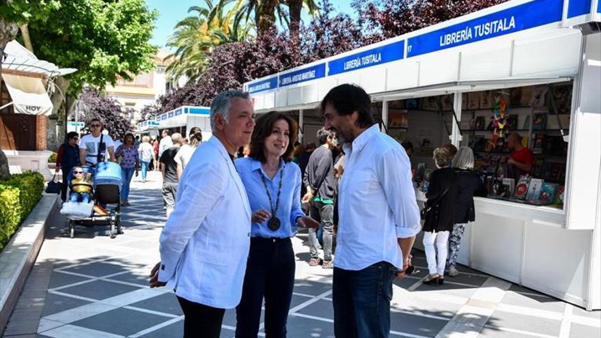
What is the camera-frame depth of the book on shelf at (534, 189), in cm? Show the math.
Edges: (537, 178), (531, 201)
Real span parallel to the image plane ≈ 28.9 cm
Apparent span = √((537 − 531)² + (201 − 178)²) = 24 px
Focal length ≈ 510 px
Distance from the camera = focal length × real span / apparent span = 510 × 28.9 / 24 = 614.1 cm
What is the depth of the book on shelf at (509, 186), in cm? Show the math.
Edges: (507, 177), (510, 196)
Real span parallel to the image plane ≈ 25.1 cm
Apparent span = √((510 − 507)² + (196 − 177)²) = 19 px
Distance from the camera = focal length × real span / apparent span = 510 × 25.1 / 19 = 673.7 cm
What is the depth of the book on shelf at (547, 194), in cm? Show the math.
Edges: (550, 182), (546, 204)
Real span parallel to the image plane ≈ 26.8 cm
Apparent span = √((550 − 546)² + (204 − 182)²) = 22 px
Distance from the camera = focal length × real span / apparent span = 510 × 26.8 / 22 = 621.3 cm
